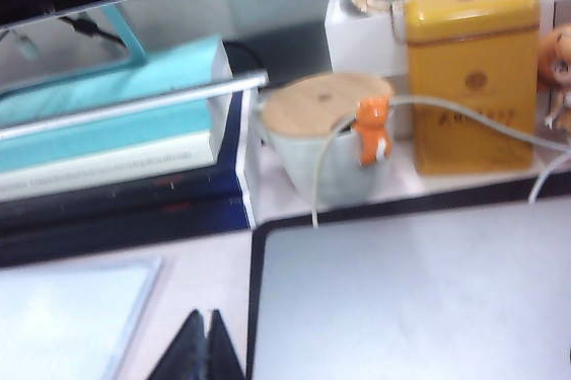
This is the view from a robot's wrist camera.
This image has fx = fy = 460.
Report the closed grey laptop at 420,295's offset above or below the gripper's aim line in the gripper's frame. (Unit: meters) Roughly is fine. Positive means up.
-0.12

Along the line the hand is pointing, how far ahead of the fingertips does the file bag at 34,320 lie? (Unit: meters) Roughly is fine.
0.15

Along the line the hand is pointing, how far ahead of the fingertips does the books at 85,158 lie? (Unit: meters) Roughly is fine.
0.26

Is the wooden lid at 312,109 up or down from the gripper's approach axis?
down

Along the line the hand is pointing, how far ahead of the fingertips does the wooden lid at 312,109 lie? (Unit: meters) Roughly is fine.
0.25

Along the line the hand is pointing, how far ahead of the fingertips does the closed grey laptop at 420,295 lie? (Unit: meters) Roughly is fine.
0.10

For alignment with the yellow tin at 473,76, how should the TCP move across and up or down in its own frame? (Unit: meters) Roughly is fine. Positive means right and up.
(0.16, -0.05)

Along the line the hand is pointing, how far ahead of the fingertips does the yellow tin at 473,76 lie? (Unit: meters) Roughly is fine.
0.24

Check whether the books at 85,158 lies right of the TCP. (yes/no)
No

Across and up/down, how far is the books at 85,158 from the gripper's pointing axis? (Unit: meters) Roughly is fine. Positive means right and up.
(-0.14, -0.14)

